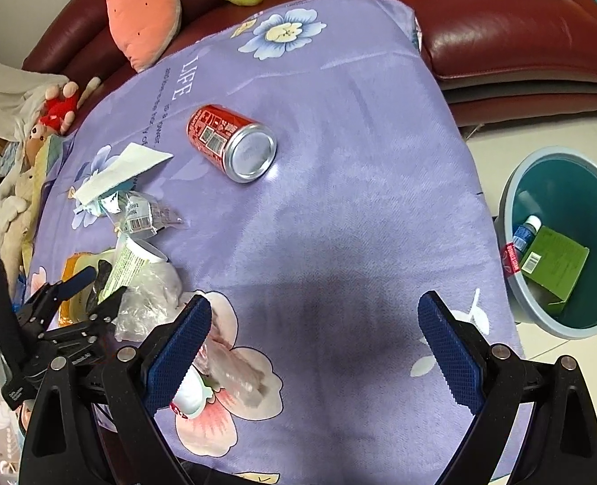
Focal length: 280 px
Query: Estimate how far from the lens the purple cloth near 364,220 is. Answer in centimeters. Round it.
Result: roughly 21 centimeters
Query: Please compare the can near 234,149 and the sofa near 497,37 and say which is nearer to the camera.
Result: the can
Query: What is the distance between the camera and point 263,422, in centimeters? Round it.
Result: roughly 19 centimeters
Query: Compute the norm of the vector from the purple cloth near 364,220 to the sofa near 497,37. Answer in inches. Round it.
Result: roughly 19 inches
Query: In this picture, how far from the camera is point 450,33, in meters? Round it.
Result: roughly 0.33 meters
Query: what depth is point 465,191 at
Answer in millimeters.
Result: roughly 190 millimeters
